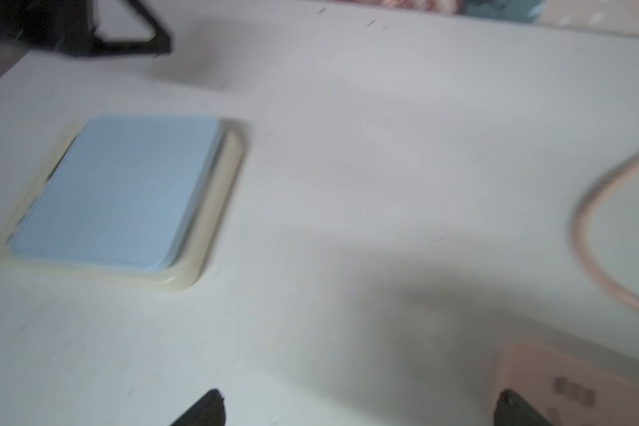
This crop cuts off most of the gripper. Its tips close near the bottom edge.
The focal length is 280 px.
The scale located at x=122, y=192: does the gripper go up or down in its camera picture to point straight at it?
up
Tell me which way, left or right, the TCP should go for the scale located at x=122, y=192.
left
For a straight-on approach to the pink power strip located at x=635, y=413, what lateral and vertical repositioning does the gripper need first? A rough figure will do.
right 0.13 metres, down 0.04 metres
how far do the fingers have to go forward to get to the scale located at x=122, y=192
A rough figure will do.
approx. 0.14 metres
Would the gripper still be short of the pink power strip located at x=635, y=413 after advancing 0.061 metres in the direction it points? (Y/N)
N
